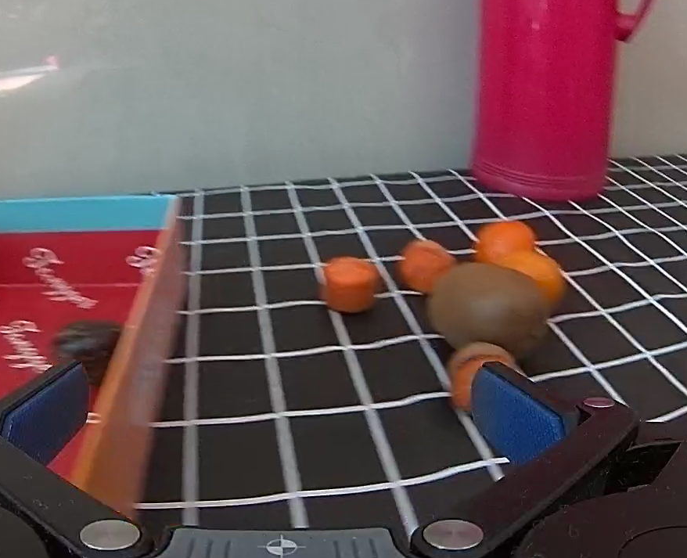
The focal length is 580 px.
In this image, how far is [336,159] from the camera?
551 millimetres

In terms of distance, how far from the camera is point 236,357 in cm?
28.7

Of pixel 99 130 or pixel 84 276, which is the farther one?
pixel 99 130

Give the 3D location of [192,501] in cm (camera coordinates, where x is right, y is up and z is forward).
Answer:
(-5.4, -8.4, 20.3)

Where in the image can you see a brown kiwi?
[488,311]

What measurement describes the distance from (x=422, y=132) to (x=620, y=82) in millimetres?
248

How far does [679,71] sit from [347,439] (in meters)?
0.62

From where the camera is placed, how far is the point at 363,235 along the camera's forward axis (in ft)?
1.37

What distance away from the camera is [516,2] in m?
0.43

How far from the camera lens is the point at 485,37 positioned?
468mm

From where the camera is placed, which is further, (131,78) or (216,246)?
(131,78)

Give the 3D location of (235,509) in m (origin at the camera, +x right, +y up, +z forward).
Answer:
(-0.038, -0.085, 0.202)

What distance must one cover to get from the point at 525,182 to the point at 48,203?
1.225 ft

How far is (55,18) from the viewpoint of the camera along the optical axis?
17.16 inches

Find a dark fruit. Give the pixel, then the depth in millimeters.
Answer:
(85, 340), 238 millimeters

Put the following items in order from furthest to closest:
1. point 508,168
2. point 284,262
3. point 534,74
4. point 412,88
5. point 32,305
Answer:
point 412,88
point 508,168
point 534,74
point 284,262
point 32,305

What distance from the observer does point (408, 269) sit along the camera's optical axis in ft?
1.11

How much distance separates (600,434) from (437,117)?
0.50 metres

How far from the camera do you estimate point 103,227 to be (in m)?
0.32
